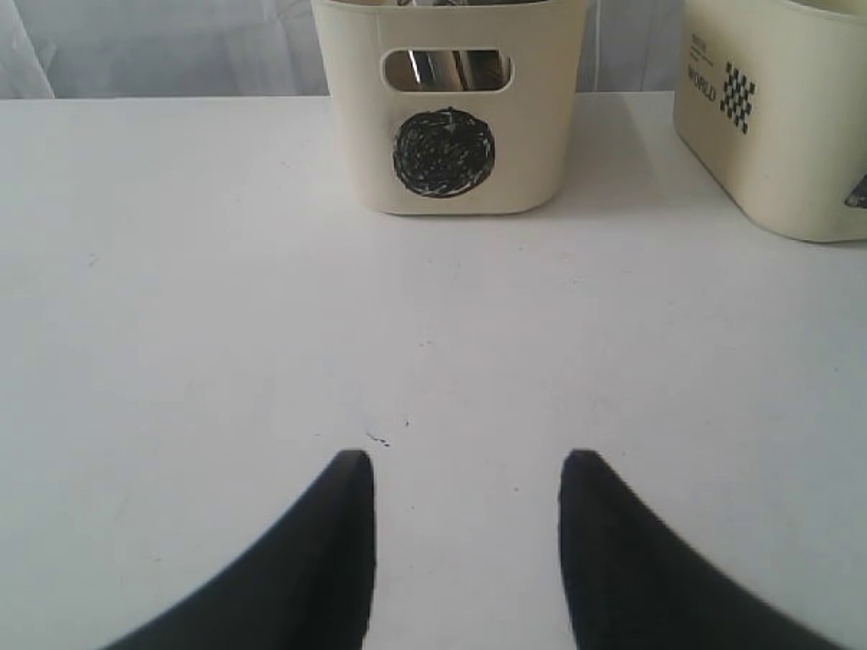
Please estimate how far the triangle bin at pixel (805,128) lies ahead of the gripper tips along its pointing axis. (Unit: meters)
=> Roughly 0.326 m
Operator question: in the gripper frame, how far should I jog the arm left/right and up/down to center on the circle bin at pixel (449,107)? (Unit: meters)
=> Left 0.007 m and up 0.037 m
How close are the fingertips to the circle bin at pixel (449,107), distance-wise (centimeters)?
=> Roughly 35.7 cm
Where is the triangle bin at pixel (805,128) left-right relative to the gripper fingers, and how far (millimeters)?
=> Right 201 mm
